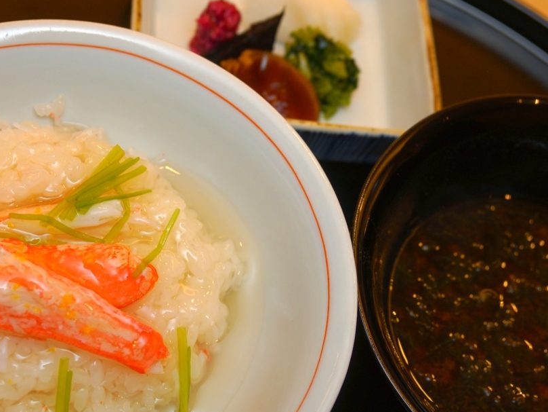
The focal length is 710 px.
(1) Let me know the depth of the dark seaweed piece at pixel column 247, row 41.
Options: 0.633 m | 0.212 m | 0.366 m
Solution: 0.212 m
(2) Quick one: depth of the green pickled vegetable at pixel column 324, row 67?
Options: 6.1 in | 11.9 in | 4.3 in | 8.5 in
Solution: 8.5 in
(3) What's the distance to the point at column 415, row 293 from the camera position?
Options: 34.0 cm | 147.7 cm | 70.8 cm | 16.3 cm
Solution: 16.3 cm
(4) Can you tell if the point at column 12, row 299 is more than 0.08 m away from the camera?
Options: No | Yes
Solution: Yes
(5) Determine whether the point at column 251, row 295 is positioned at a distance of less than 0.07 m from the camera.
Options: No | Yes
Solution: No
